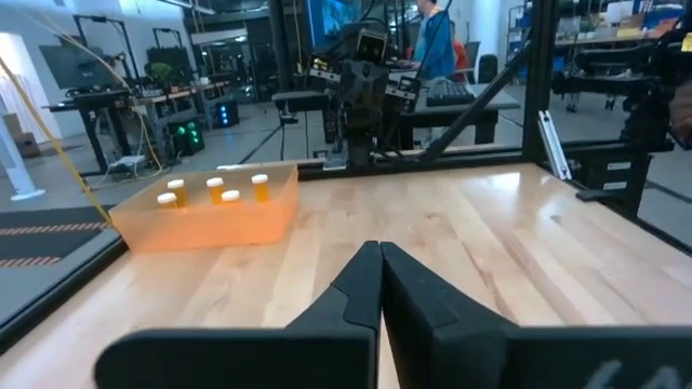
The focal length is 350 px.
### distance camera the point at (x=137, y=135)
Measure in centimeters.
388.6

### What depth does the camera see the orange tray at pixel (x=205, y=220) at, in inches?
19.3

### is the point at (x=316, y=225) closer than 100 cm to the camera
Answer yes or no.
yes

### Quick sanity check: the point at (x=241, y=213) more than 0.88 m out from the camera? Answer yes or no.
no

